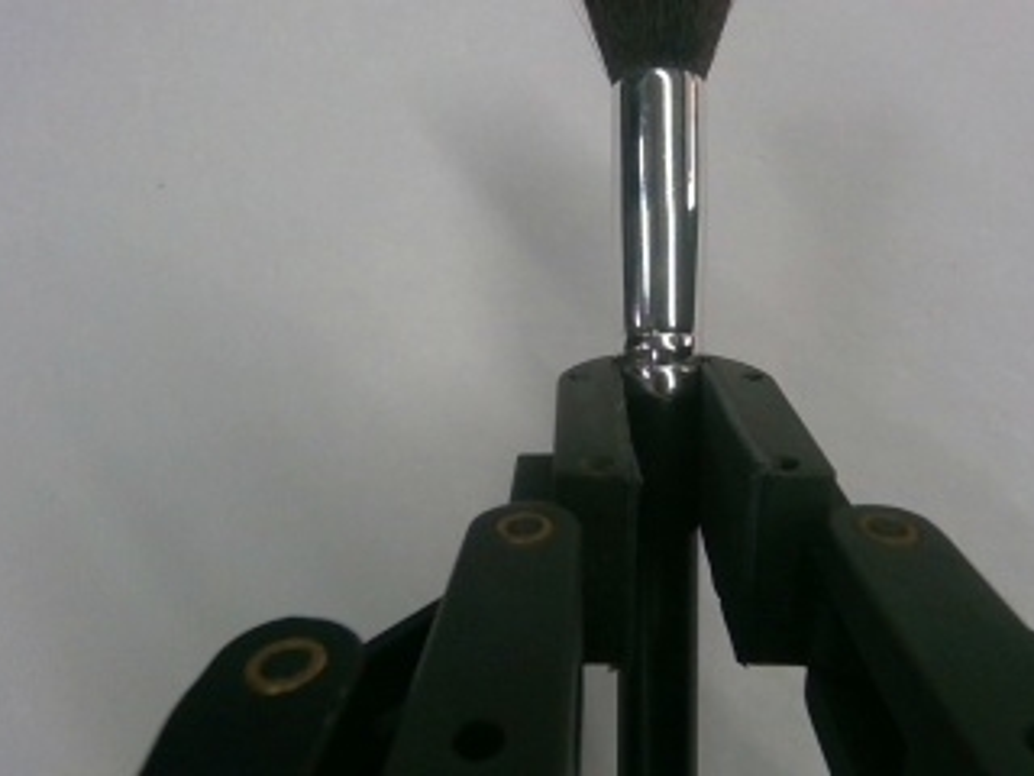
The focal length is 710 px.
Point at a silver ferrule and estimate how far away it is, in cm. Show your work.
Pixel: (657, 92)
Edges: (657, 69), (657, 389)
Size in pixels = 389 − 69 = 320 px
Actual size ≈ 4.0 cm
Distance from the camera = focal length × actual size / size in pixels = 710 × 4.0 / 320 = 8.9 cm
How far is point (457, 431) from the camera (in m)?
0.16
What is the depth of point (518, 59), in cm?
18.1
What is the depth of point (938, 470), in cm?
14.9
